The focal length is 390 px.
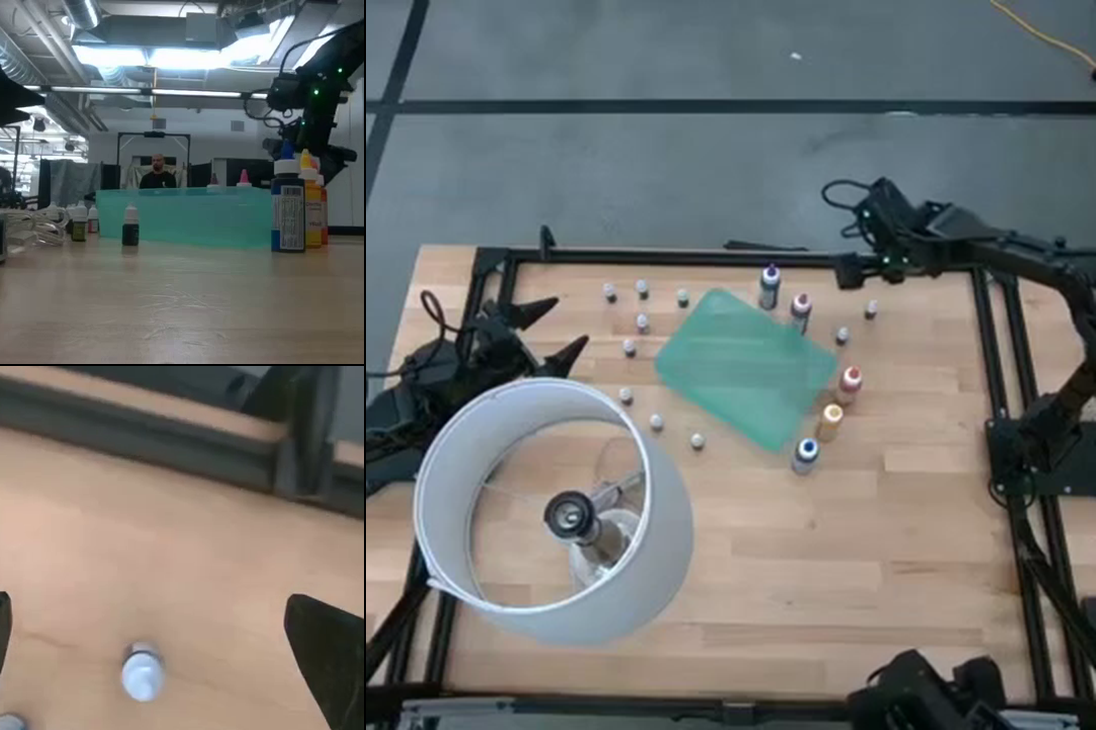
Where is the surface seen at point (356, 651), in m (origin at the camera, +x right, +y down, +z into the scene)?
(0.036, 0.022, 0.089)

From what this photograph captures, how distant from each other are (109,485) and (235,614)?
0.090m

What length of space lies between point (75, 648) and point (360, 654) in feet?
0.453

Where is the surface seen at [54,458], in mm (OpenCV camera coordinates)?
(-66, -46, 192)

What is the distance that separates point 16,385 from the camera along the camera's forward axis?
173 mm

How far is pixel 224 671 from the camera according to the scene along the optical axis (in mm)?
198

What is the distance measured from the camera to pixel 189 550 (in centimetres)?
19.8

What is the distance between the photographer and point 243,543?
20.2cm

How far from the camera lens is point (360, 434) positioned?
236mm

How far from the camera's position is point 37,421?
177mm

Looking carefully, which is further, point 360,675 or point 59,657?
point 59,657

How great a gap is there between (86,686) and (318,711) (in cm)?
11.5

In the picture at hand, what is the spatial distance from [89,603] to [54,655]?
32 mm

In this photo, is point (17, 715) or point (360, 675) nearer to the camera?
point (360, 675)

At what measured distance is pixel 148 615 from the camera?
0.194 m

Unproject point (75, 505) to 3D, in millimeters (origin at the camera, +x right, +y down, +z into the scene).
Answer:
(-54, -22, 192)

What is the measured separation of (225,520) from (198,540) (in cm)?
1.7

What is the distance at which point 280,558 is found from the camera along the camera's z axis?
0.669ft

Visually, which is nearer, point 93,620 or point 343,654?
point 343,654

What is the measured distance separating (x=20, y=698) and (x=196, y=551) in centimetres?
11.5

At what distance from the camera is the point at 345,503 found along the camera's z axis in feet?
0.646
